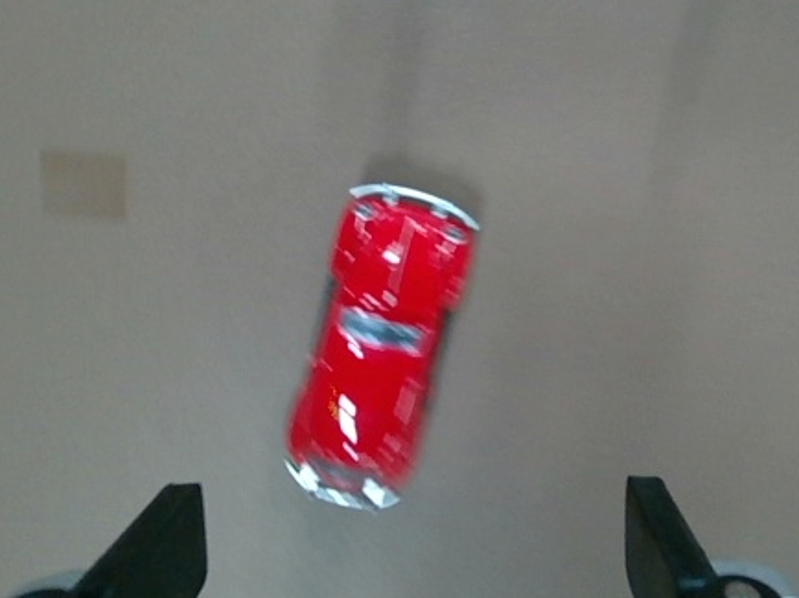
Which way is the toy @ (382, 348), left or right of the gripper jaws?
Left
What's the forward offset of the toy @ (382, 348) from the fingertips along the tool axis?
~6.7 cm
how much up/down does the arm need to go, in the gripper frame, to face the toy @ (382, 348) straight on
Up by 1.7 cm
